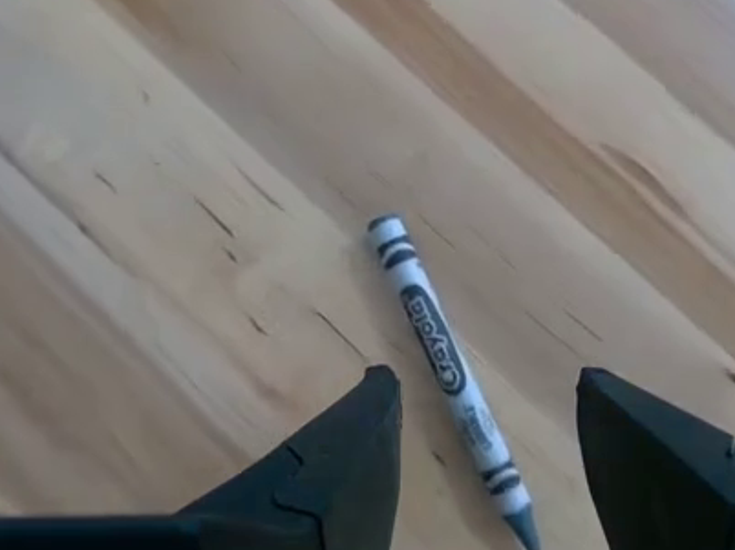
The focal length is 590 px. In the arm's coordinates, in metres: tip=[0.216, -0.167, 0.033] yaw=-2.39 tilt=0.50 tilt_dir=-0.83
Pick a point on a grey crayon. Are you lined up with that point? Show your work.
Grey crayon: pixel (450, 380)
Going straight down, the gripper lands at: (484, 387)
Error right in the image ≈ -0.009 m
Error up in the image ≈ 0.001 m
Image right, in the arm's axes = (cos(yaw), sin(yaw)) = (cos(-2.39), sin(-2.39)) = (-0.731, -0.683)
Image up, in the arm's axes = (-sin(yaw), cos(yaw)) = (0.683, -0.731)
Move = error right × image right + error up × image up = -0.009 × (-0.731, -0.683) + 0.001 × (0.683, -0.731) = (0.007, 0.005) m
Target = tip + move = (0.216, -0.167) + (0.007, 0.005) = (0.223, -0.162) m
Length of the move = √(0.007² + 0.005²) = 0.009 m
Lined up (within 0.02 m)? 0.009 < 0.02, so yes
